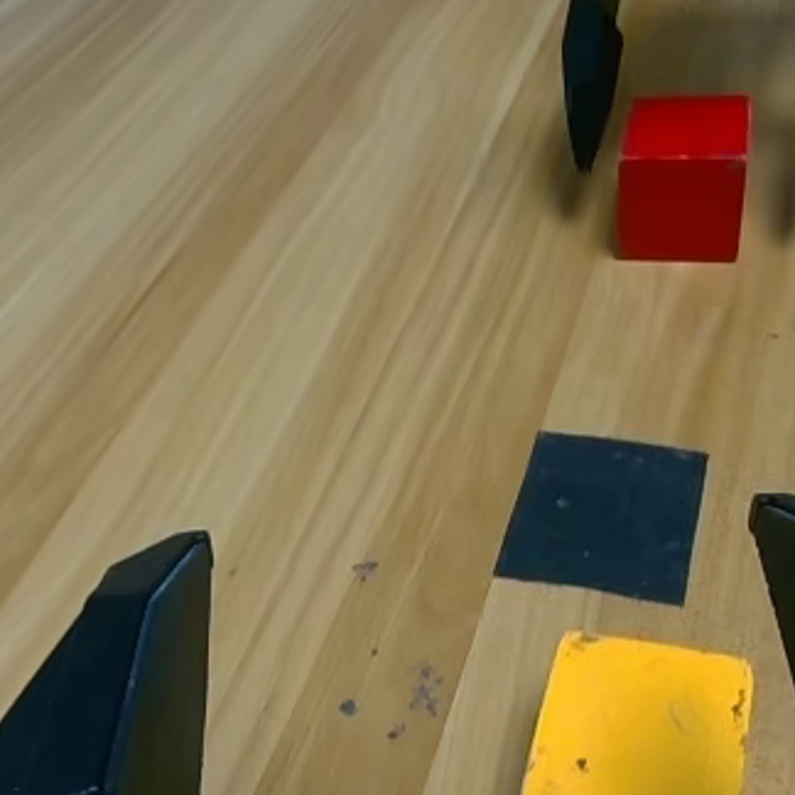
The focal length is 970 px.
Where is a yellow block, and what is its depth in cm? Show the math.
Pixel: (636, 756)
Edge pixels: (529, 755), (739, 792)
Size in the image = sqrt((739 - 529)^2 + (792 - 755)^2) = 213 px
Actual size: about 3.8 cm
Distance = focal length * actual size / size in the image = 970 * 3.8 / 213 = 17.3 cm
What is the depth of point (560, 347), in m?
0.32
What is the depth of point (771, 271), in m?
0.32
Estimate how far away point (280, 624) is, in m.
0.26
